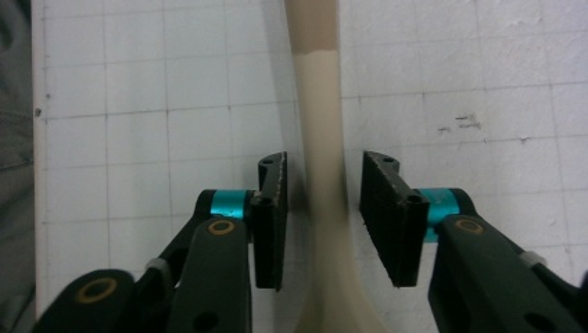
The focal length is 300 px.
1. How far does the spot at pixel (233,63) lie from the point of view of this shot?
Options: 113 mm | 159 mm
113 mm
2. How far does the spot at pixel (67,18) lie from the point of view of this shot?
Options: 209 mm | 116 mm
116 mm
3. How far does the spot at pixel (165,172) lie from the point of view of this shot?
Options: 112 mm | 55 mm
112 mm
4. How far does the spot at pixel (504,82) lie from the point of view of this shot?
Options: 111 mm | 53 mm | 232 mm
111 mm
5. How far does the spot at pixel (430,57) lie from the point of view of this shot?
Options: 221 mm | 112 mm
112 mm
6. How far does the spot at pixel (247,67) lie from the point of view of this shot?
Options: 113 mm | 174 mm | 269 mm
113 mm
